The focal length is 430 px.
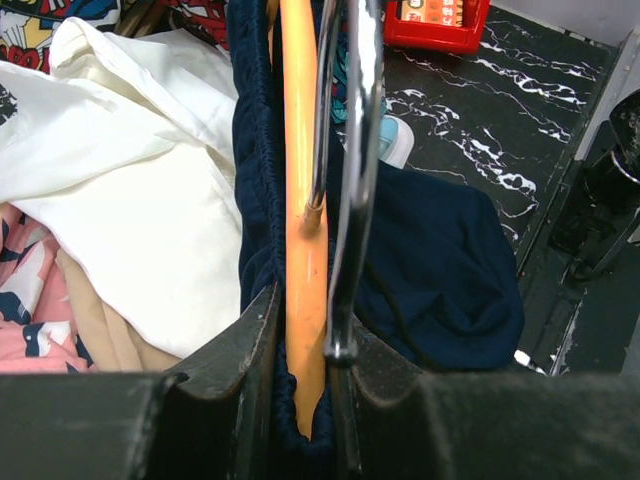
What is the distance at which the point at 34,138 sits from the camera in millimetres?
414

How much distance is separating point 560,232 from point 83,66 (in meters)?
0.505

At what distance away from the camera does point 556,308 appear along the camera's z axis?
441 mm

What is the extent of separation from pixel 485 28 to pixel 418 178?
0.969 ft

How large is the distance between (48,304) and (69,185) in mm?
118

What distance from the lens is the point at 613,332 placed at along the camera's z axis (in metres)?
0.430

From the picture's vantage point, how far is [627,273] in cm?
45.7

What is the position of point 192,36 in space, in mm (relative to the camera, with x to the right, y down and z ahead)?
(-162, -259, 547)

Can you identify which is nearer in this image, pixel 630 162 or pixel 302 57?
pixel 302 57

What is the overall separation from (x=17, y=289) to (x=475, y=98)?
0.560m

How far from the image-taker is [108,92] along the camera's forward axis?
39.7 cm

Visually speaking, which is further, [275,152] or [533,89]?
[533,89]

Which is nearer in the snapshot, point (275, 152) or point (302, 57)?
point (302, 57)

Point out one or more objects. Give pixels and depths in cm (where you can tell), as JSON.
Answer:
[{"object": "shorts", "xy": [433, 259], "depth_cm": 43.6}, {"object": "hanger", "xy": [305, 200]}]

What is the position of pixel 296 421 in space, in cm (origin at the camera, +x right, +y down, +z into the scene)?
(-0.6, 4.5, 10.6)

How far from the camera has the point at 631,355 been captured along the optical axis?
42.1 centimetres

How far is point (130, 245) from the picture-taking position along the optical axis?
382 mm

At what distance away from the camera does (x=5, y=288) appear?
16.08 inches
